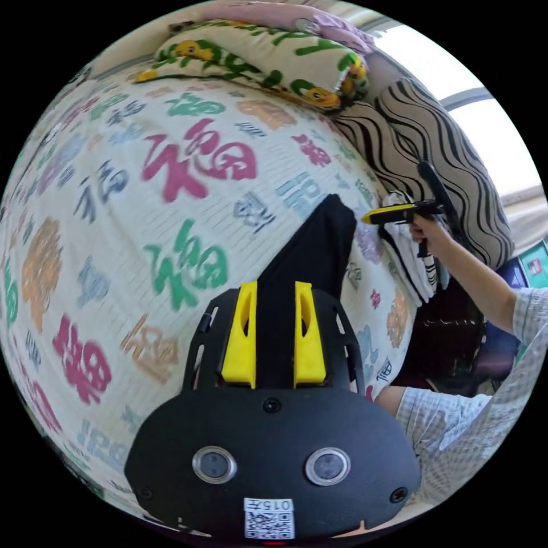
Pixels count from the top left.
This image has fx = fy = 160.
Which of the point at column 278, row 190 and the point at column 237, row 200 is at the greater distance from the camera?
=> The point at column 278, row 190 is farther.
how far away is the point at column 283, row 319 from the camera in this shot
=> Maybe 23.0 centimeters.
does the point at column 178, row 212 exceed 29 centimeters in distance from the camera
=> No
How much depth separates the point at column 368, row 391 from the point at column 417, row 293?
=> Around 14.4 centimeters deeper.
